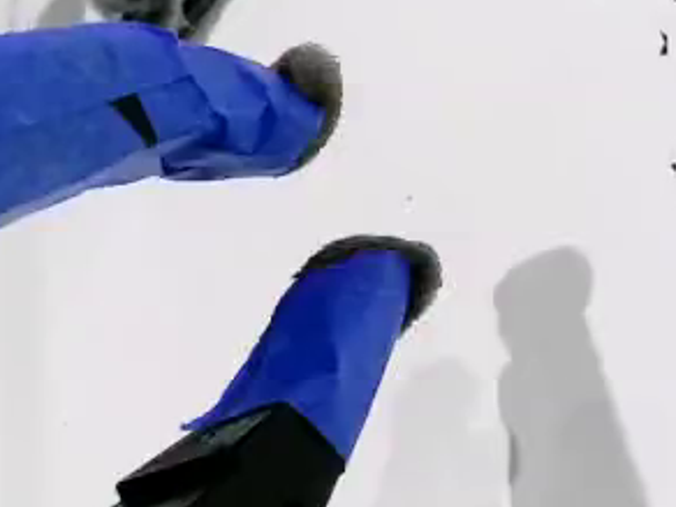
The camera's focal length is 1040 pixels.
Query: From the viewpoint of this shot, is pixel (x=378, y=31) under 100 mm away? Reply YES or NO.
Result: NO.
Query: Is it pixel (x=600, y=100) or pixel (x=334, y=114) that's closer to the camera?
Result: Pixel (x=600, y=100).
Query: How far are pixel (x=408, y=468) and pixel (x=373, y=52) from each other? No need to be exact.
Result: 93 mm.
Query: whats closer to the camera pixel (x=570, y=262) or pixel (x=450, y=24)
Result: Pixel (x=570, y=262).
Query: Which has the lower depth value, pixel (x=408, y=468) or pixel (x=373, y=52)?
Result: Pixel (x=408, y=468).
